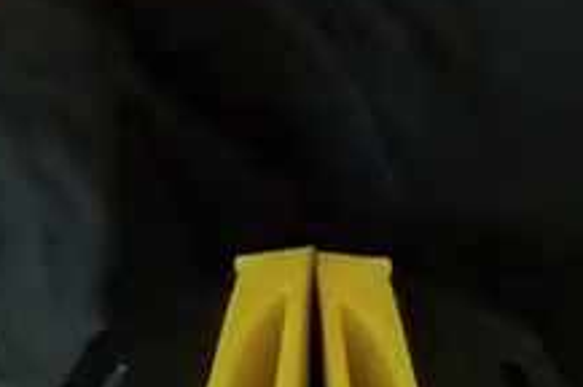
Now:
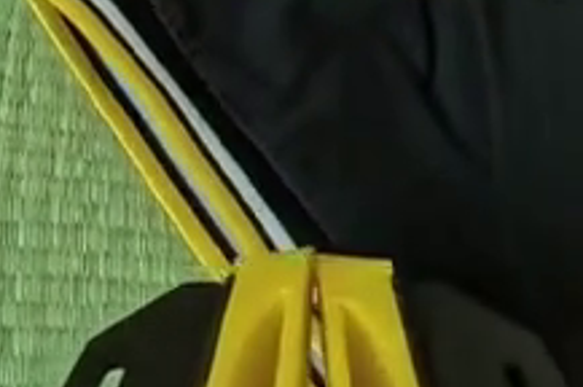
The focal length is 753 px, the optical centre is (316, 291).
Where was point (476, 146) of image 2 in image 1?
[343, 39]
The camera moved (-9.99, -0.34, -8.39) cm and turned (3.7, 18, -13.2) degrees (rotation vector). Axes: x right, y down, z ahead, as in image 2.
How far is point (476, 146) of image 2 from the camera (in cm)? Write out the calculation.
Match in image 1: (343, 39)
Lens distortion: too large to triangulate
Estimated depth: about 27.6 cm
